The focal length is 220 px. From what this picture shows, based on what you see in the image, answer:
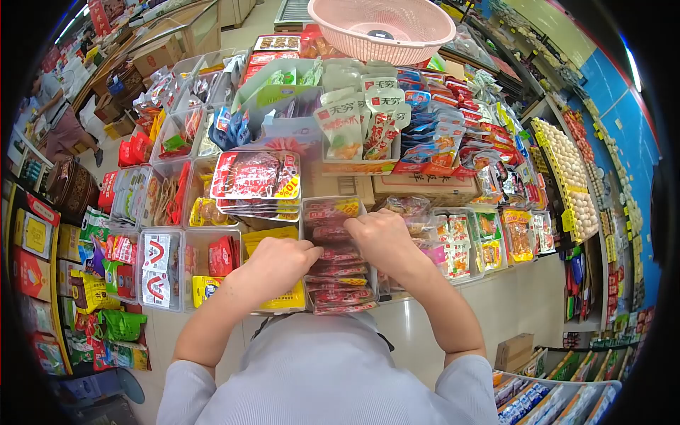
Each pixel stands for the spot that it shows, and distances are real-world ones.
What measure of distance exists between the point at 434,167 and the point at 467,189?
123 mm

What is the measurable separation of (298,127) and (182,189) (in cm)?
34.0

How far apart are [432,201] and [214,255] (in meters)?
0.553

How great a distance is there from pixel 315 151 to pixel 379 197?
0.509 ft

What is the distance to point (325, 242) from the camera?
1.432 ft

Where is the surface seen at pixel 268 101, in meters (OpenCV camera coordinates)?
(-0.126, -0.211, 0.353)

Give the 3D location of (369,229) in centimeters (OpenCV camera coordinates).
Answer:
(4.6, 2.0, 29.3)

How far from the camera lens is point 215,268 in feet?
1.546

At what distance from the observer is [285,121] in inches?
12.22

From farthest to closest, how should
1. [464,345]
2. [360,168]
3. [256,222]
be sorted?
[256,222], [360,168], [464,345]

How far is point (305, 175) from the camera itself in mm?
421

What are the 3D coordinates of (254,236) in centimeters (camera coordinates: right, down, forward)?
(-16.6, 4.4, 42.3)

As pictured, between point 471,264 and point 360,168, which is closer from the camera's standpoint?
point 360,168

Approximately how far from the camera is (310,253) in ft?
1.001

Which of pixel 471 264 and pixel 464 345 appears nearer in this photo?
pixel 464 345

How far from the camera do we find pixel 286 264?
0.877 ft

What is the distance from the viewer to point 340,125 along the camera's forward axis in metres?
0.322

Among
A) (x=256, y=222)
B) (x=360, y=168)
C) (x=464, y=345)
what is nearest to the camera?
(x=464, y=345)

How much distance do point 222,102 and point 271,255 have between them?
553mm

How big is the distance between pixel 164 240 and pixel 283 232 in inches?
12.41

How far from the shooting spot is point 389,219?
0.983 feet

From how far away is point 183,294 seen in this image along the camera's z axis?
1.244 ft
